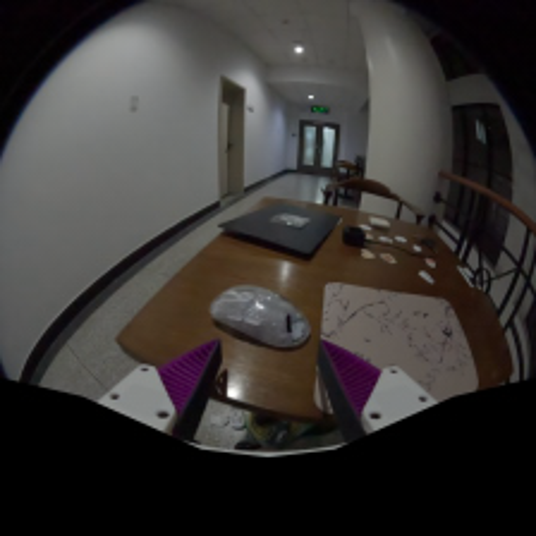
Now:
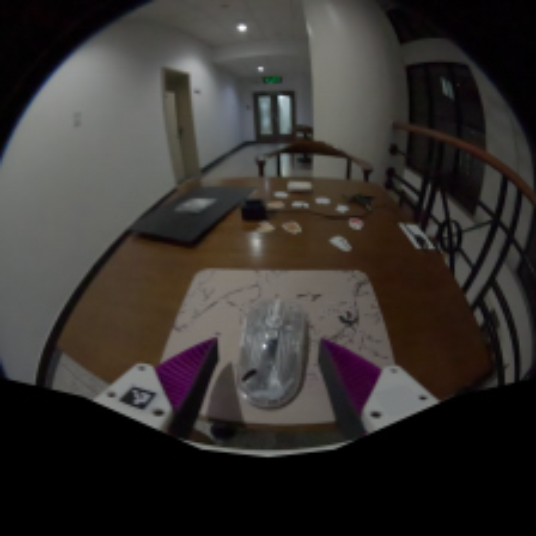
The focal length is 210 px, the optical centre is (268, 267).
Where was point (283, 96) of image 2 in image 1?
[328, 129]
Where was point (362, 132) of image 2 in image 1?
[412, 177]
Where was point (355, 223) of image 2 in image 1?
[431, 262]
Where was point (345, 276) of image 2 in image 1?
[437, 302]
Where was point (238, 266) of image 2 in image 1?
[360, 284]
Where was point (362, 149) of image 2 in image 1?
[410, 194]
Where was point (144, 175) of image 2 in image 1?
[192, 182]
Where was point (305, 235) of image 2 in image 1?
[399, 266]
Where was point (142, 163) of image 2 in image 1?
[191, 170]
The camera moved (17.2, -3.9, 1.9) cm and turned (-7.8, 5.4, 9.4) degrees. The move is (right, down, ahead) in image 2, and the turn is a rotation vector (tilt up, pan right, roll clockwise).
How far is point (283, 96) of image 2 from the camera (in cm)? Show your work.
Match in image 1: (328, 129)
Lens distortion: too large to triangulate
Depth ~ 477.0 cm
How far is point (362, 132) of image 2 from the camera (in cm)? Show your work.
Match in image 1: (412, 177)
Lens distortion: too large to triangulate
Depth ~ 115.2 cm
